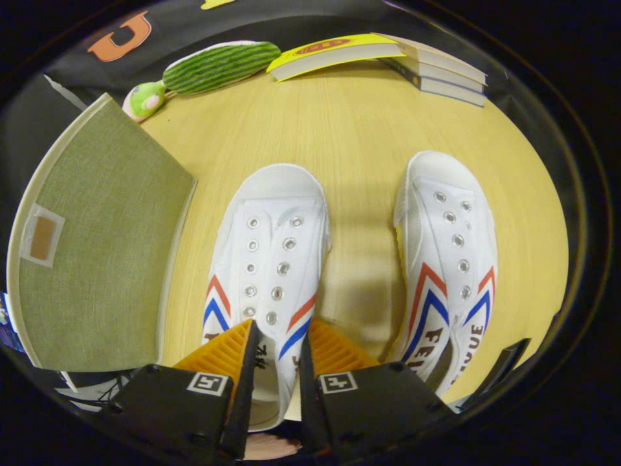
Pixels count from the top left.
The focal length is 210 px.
ok so the green fabric box at (96,246) and the surface at (148,274), which one is further away from the camera in this shot
Tell me briefly.
The more distant is the surface at (148,274).
Estimate the camera's range to the surface at (339,258). Tell me briefly.
Estimated at 181 mm.
Estimate depth: the surface at (132,197). Tell me briefly.
About 136 mm.
Which sits further from the lens, the surface at (422,120) or the surface at (352,377)? Tell me briefly.
The surface at (422,120) is the farther one.
Depth reading at the surface at (163,269)? Tell me briefly.
About 183 mm.
How far does the surface at (178,247) lie from the point of view of this shot? Tell me briefly.
Looks like 207 mm.
